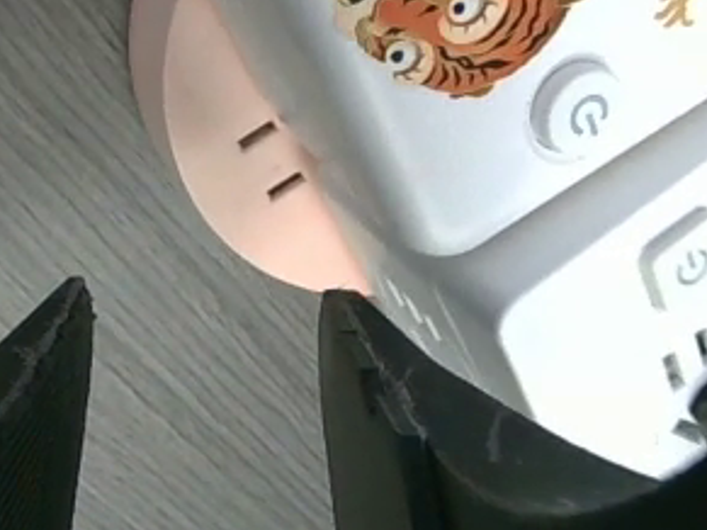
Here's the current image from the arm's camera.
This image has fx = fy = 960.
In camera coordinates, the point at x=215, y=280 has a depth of 22.3 cm.
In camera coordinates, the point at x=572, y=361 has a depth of 14.3 cm.
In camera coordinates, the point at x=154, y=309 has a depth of 22.0 cm.
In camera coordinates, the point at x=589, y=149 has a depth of 13.3 cm.
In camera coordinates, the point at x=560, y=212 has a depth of 13.9 cm.
